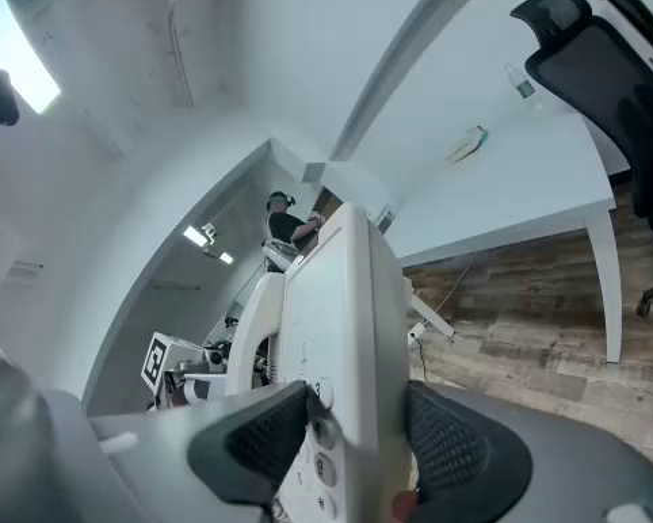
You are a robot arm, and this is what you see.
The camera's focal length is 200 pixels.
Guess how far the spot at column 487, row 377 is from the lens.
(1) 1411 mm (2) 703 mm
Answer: 2
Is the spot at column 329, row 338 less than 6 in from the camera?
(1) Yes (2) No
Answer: 1
